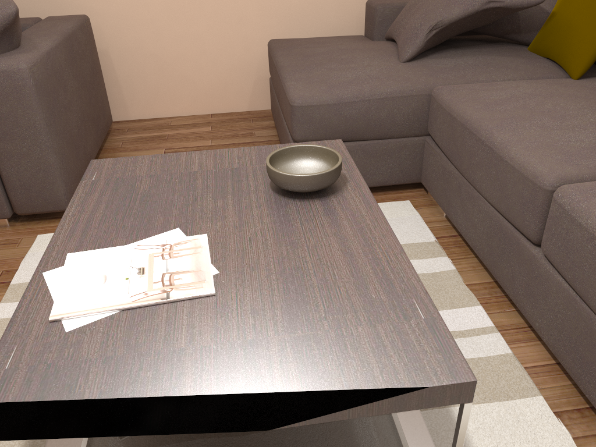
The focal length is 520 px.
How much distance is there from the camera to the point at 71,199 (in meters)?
1.49

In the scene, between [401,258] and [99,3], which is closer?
[401,258]

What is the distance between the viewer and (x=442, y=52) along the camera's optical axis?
272cm

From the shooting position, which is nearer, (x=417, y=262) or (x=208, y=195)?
(x=208, y=195)

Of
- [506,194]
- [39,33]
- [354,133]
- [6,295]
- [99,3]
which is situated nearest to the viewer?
[506,194]

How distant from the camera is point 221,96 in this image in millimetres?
3736

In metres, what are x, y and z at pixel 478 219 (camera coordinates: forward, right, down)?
(2.01, 0.70, -0.02)

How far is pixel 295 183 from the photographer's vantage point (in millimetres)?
1405

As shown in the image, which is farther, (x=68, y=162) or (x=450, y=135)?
(x=68, y=162)

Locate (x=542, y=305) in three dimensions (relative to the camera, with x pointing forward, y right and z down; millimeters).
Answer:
(1621, 769, 259)

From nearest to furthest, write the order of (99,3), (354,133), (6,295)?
(6,295), (354,133), (99,3)

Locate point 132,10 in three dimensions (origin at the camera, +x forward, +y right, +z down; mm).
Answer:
(3369, -1077, -1392)

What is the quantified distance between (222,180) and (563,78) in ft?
5.97

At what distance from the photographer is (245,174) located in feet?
5.23

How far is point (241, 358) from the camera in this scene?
0.94 m

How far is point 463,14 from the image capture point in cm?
245

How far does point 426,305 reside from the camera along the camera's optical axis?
104cm

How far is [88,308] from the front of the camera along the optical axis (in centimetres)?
106

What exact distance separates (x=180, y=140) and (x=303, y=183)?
84.7 inches

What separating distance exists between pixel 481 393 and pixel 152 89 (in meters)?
3.00

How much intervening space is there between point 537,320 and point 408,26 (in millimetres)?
1695

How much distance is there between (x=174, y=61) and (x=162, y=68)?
10cm

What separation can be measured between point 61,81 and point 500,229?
6.94 ft
